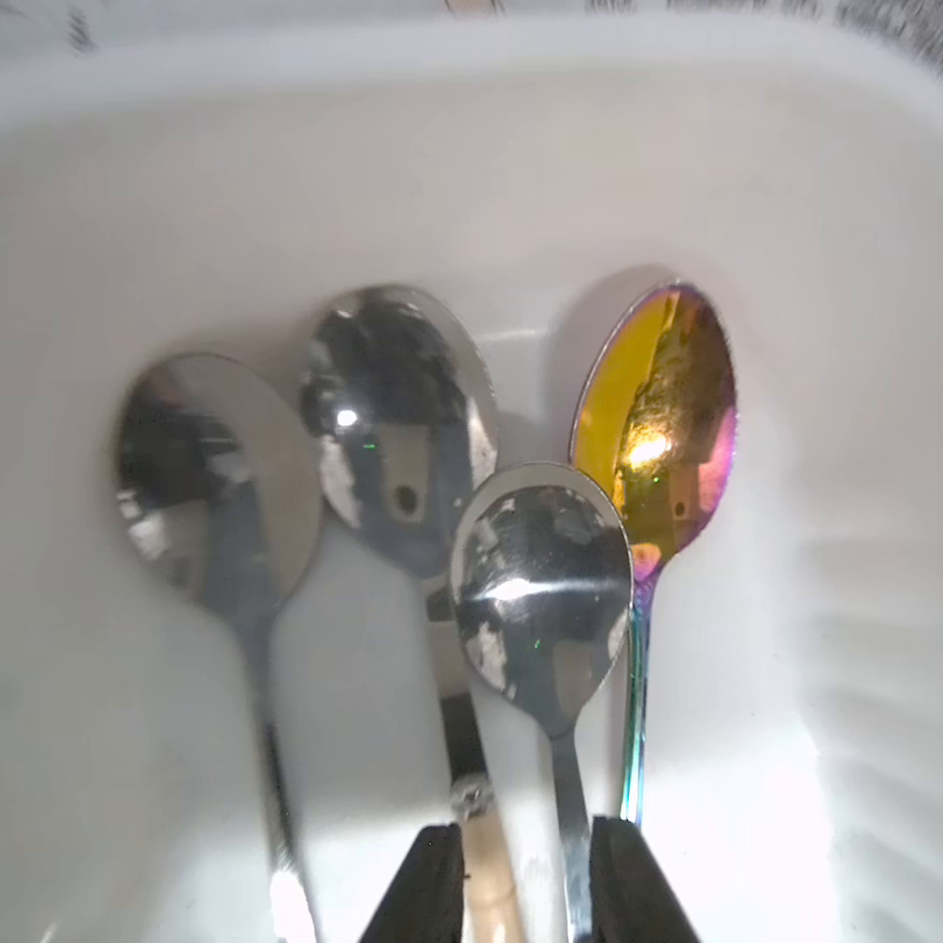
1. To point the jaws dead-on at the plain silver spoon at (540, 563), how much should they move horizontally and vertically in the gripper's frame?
right: 0.4 cm, up: 3.1 cm
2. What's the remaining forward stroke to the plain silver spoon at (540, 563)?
approx. 3.0 cm
